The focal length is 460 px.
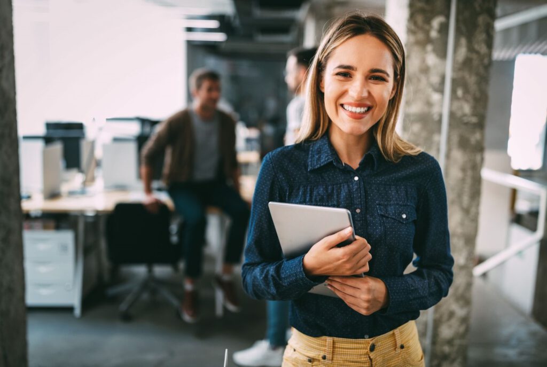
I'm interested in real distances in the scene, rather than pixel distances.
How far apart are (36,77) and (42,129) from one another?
1139 mm

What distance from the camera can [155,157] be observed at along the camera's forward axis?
3.76m

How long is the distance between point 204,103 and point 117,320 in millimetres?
1844

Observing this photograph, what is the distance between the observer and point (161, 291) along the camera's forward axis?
12.4 ft

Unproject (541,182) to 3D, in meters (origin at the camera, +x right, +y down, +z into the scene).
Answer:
(4.13, -0.02, 7.12)

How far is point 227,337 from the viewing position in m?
3.29

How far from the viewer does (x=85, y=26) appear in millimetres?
8602

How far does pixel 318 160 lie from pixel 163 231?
2493 millimetres

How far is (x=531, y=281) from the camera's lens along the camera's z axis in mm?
4074

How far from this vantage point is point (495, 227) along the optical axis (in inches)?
195

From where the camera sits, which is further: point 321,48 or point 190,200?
point 190,200

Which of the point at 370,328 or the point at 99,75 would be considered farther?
the point at 99,75

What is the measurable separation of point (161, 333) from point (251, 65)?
14.5 m

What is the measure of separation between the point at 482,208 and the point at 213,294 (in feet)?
9.84

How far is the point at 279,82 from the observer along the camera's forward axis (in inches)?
658

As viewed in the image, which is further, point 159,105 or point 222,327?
point 159,105

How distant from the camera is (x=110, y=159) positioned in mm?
4336

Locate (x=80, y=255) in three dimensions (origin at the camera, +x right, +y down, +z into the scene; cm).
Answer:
(-154, 57, 370)

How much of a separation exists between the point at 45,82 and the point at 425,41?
8.23 meters

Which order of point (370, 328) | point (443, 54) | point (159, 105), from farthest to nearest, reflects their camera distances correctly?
point (159, 105) > point (443, 54) > point (370, 328)

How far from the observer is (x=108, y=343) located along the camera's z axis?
10.5 feet

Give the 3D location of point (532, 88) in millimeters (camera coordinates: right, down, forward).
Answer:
(3732, -1361, 6641)

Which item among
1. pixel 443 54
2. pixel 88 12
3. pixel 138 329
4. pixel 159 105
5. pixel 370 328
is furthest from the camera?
pixel 159 105
